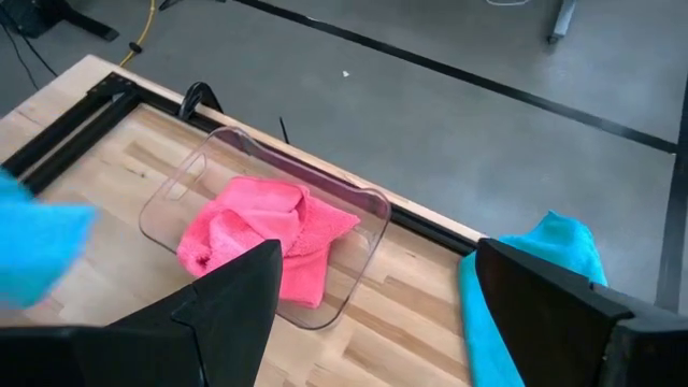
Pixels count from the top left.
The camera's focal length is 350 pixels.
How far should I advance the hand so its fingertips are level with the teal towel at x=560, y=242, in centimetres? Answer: That'd be 29 centimetres.
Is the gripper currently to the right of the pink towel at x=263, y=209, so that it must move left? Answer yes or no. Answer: Yes
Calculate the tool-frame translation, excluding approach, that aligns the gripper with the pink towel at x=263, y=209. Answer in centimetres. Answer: The sideways and vertical offset from the gripper's axis to the pink towel at x=263, y=209 is 12 centimetres left and 12 centimetres down.
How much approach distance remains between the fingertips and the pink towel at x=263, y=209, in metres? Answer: Around 0.31 metres to go.
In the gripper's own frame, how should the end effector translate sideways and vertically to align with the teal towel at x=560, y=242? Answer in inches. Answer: In the gripper frame, pointing the fingers straight at the teal towel at x=560, y=242 calls for a shift of 10 inches right and 6 inches down.
